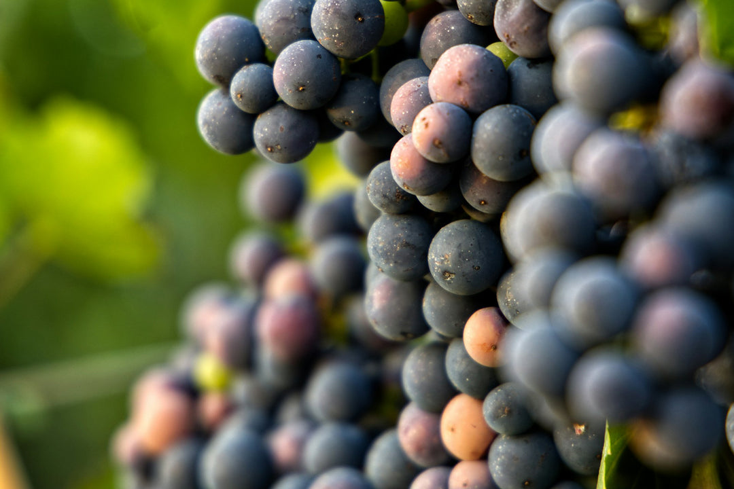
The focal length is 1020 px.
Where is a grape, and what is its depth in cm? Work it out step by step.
Position in the image: (599, 70)
Edges: (552, 72), (648, 70)
Size in the image = sqrt((648 - 552)**2 + (72 - 70)**2) = 96 px
Actual size ~ 1.4 cm
Depth = focal length * actual size / size in the image = 1020 * 1.4 / 96 = 14.9 cm
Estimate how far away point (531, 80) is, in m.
0.184
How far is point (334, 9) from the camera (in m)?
0.191
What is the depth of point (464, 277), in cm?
19.0
